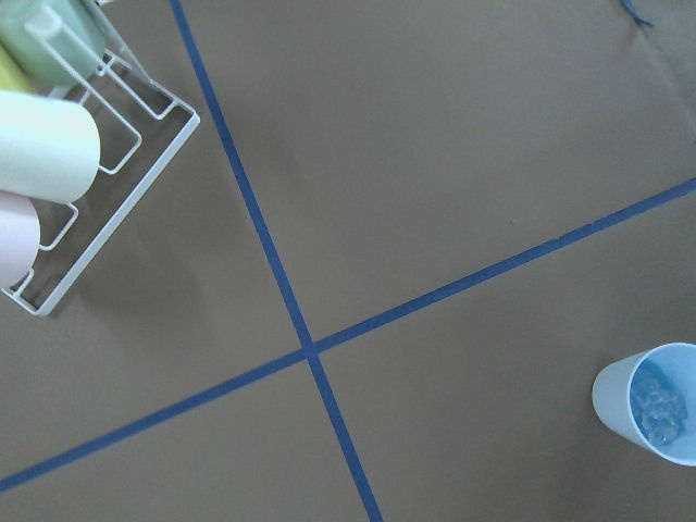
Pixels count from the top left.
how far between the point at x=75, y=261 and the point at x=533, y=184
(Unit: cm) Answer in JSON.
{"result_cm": 41.5}
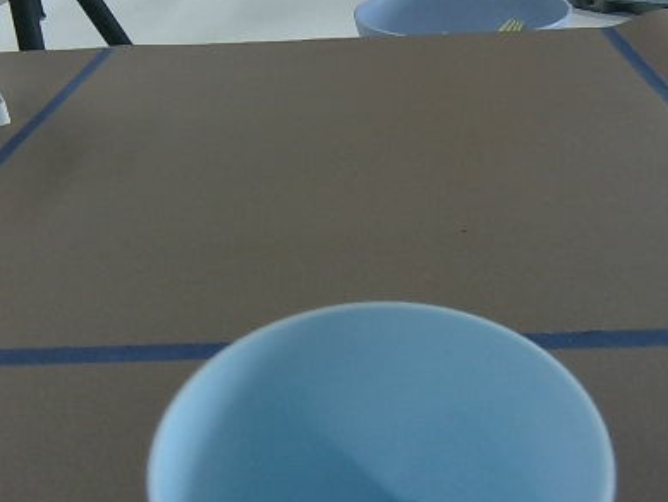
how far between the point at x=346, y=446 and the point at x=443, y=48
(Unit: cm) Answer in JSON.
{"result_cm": 47.4}
